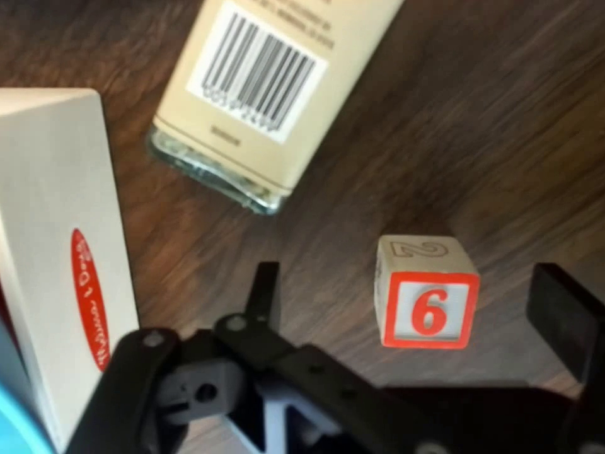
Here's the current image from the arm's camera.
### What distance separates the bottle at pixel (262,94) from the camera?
11.8cm

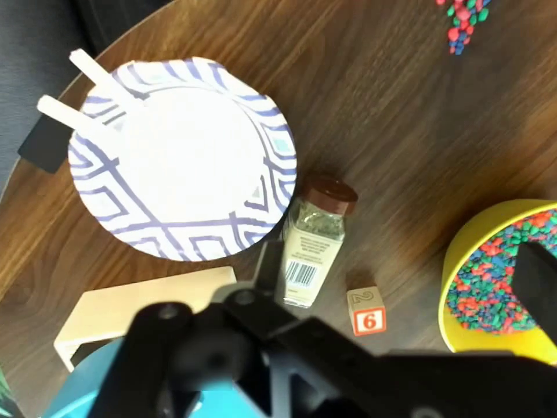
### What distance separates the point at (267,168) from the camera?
32.7cm

